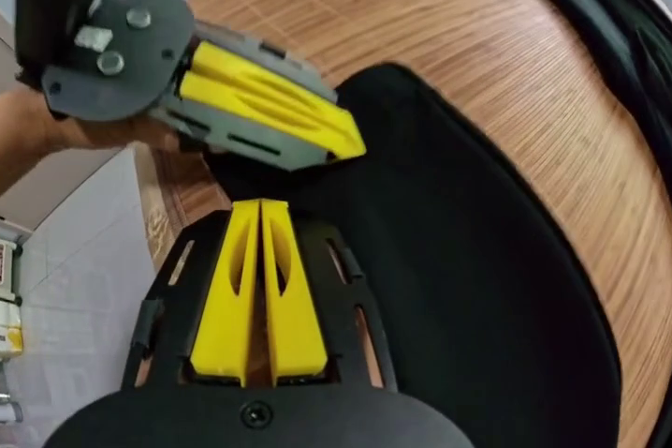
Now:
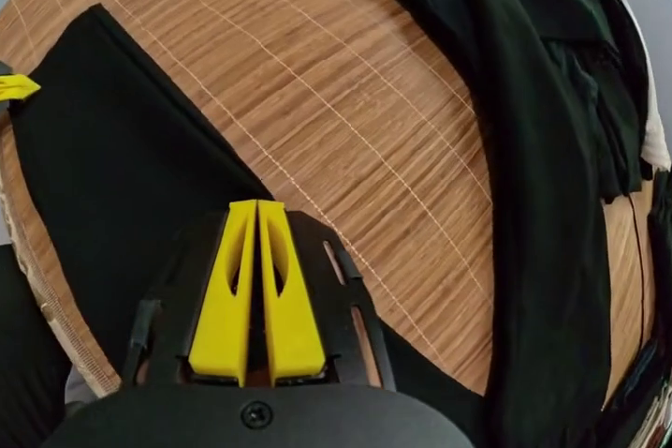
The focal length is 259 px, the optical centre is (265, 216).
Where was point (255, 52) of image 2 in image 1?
[602, 216]
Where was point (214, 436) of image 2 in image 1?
on the gripper
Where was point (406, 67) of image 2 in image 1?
out of view
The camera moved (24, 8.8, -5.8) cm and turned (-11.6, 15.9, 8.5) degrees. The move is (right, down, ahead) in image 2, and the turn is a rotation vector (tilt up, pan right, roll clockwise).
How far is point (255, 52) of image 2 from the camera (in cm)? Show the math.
Match in image 1: (602, 216)
Lens distortion: too large to triangulate
Depth by eye ≈ 21.6 cm
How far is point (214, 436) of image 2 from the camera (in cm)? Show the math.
Match in image 1: it moves with the camera, so can't triangulate
Depth by eye ≈ 4.0 cm
